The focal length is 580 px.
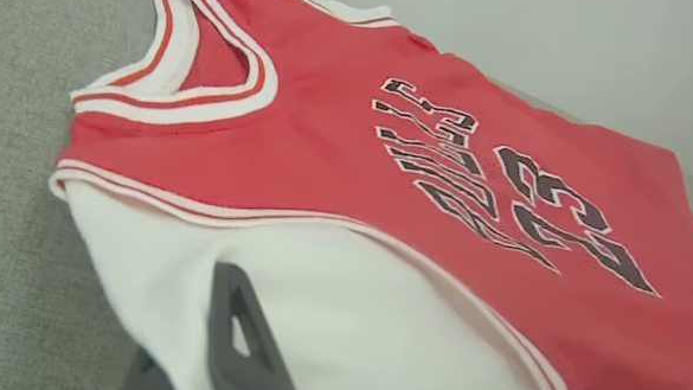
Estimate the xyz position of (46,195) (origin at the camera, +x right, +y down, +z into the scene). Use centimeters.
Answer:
(-10.2, -0.1, 18.3)

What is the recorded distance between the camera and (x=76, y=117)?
205 mm

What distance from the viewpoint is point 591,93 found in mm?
781

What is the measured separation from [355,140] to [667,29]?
59.5 cm

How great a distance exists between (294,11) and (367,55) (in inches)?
2.09

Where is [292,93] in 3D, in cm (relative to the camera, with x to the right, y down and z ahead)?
(-2.7, -5.0, 29.5)

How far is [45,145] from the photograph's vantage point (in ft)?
0.645

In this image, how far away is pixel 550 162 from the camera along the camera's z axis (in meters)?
0.405

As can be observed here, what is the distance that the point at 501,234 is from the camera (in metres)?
0.292

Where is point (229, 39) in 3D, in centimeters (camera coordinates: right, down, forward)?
(-6.1, -8.0, 30.4)

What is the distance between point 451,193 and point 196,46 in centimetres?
14.4

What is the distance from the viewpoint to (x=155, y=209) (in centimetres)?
17.0

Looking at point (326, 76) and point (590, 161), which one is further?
point (590, 161)

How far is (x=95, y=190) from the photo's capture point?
163 millimetres

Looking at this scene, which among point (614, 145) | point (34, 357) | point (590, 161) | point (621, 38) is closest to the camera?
point (34, 357)

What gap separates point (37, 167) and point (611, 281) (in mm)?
280

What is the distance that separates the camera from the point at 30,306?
15.5cm

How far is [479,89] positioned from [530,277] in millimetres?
202

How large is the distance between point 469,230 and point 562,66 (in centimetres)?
53.8

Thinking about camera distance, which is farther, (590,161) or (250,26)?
(590,161)

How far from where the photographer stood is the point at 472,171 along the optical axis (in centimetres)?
33.5

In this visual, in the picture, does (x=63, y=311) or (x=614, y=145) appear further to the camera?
(x=614, y=145)

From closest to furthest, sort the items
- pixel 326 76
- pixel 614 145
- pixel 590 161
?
pixel 326 76 → pixel 590 161 → pixel 614 145
